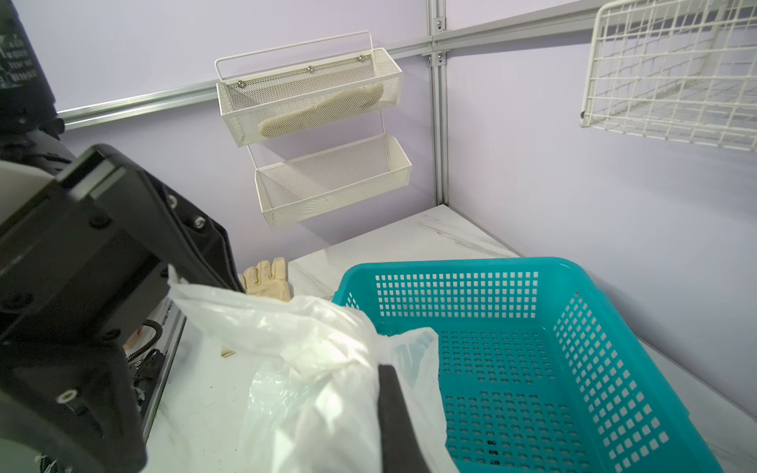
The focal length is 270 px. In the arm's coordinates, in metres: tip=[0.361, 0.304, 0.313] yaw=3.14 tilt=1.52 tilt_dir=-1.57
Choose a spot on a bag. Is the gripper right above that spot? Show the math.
Bag: at (311, 422)
Where the gripper would land: below the image
Offset right in the image ≈ -0.016 m
Offset up in the image ≈ -0.017 m (measured parallel to the ground, though from here the point appears above the landing spot)
Image right, in the arm's axes = (cos(yaw), sin(yaw)) = (cos(3.14), sin(3.14)) = (-1.000, 0.002)
Image up, in the arm's axes = (-sin(yaw), cos(yaw)) = (-0.002, -1.000)
Move = offset right × image right + offset up × image up = -0.016 × (-1.000, 0.002) + (-0.017) × (-0.002, -1.000) = (0.016, 0.017) m
Goal = tip + move = (0.361, 0.304) + (0.016, 0.017) = (0.377, 0.321) m
Length of the move = √(0.016² + 0.017²) = 0.023 m
Lined up (within 0.02 m)? 0.023 ≥ 0.02, so no
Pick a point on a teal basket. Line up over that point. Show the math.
Teal basket: at (558, 398)
Where the gripper would land: below the image
Offset right in the image ≈ 0.200 m
Offset up in the image ≈ 0.132 m
Image right, in the arm's axes = (cos(yaw), sin(yaw)) = (cos(3.14), sin(3.14)) = (-1.000, 0.002)
Image up, in the arm's axes = (-sin(yaw), cos(yaw)) = (-0.002, -1.000)
Move = offset right × image right + offset up × image up = 0.200 × (-1.000, 0.002) + 0.132 × (-0.002, -1.000) = (-0.200, -0.132) m
Goal = tip + move = (0.361, 0.304) + (-0.200, -0.132) = (0.161, 0.172) m
Length of the move = √((-0.200)² + (-0.132)²) = 0.240 m
Lined up already (within 0.02 m)? 0.240 ≥ 0.02, so no
